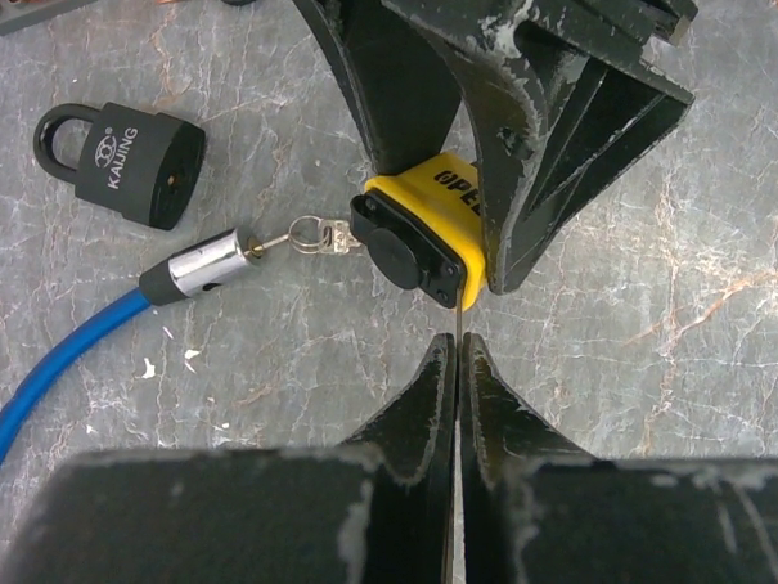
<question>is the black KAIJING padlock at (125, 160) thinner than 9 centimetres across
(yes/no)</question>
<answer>Yes</answer>
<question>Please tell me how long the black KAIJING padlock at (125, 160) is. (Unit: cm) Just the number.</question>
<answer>9.1</answer>
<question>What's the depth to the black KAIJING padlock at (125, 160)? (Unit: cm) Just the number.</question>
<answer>27.4</answer>
